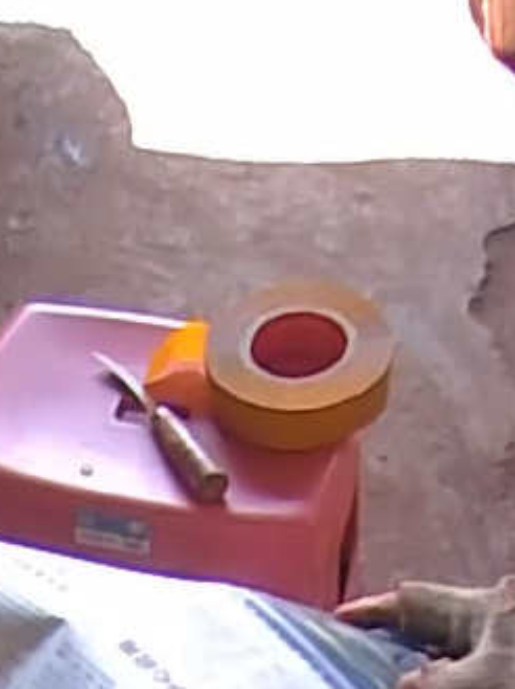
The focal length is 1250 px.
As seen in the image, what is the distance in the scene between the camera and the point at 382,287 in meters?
1.655

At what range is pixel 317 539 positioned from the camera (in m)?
0.890

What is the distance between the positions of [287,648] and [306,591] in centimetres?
36.2

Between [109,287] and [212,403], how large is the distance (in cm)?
73.3

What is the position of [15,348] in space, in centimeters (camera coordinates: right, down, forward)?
(-19.3, 0.4, 100.5)

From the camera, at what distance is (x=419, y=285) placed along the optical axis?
5.465 ft

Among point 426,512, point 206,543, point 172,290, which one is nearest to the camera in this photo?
point 206,543

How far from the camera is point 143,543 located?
2.898ft

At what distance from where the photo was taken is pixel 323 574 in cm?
89.9

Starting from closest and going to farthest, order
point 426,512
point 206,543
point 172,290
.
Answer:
point 206,543 → point 426,512 → point 172,290

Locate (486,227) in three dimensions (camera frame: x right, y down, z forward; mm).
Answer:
(324, -163, 1814)

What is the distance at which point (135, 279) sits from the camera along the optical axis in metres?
1.639

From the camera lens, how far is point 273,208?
1.805m

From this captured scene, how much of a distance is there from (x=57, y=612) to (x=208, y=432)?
0.416 m

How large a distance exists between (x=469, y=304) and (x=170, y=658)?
3.868 ft

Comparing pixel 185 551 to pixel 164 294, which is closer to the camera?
pixel 185 551

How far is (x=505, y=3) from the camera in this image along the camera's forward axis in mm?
2296

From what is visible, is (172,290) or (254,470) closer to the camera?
(254,470)

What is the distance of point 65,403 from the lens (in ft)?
3.189

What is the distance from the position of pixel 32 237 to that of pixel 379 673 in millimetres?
1248

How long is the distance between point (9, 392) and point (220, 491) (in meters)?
0.191

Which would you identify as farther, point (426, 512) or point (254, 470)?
point (426, 512)

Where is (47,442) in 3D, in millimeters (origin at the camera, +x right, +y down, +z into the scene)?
(-156, 73, 924)
